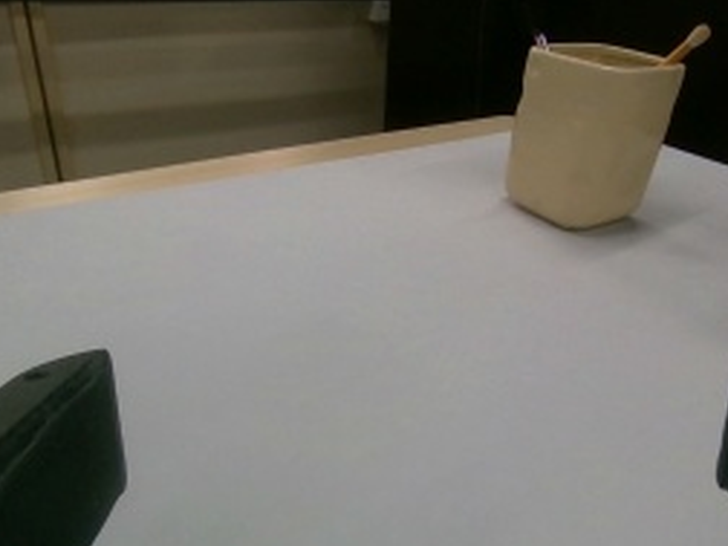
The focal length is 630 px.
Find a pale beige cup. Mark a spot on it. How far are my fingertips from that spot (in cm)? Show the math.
Where the fingertips would meet: at (412, 372), depth ≈ 11.4 cm
Pale beige cup: at (599, 96), depth ≈ 38.7 cm
Forward = object depth - fingertip depth = 38.7 - 11.4 = 27.3 cm
Right of the fingertips ≈ 13.9 cm
Down from the fingertips ≈ -15.2 cm
Total distance = sqrt(forward^2 + right^2 + down^2) = sqrt(27.3^2 + 13.9^2 + (-15.2)^2) = 34.2 cm
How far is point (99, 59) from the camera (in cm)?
139.1
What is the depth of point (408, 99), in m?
1.496
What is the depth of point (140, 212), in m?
0.416
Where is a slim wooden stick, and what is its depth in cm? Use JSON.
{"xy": [680, 53], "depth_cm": 40.6}
